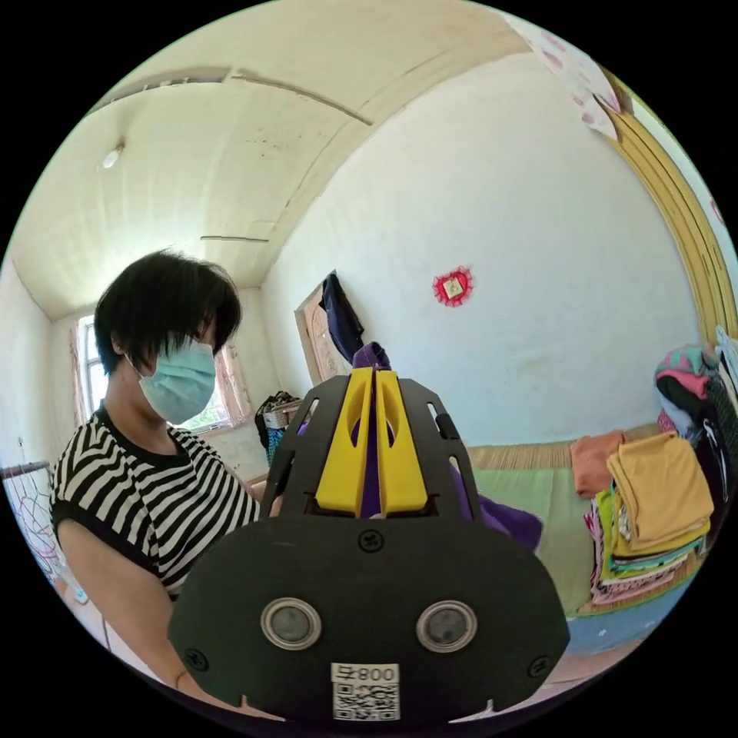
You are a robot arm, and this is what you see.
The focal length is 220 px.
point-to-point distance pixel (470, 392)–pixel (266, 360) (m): 3.6
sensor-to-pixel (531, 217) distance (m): 0.9
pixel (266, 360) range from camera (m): 3.8
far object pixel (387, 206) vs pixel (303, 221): pixel (303, 221)
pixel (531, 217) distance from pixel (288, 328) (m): 3.3
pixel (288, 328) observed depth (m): 3.3
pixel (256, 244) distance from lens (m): 2.6
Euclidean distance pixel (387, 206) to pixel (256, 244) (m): 2.2
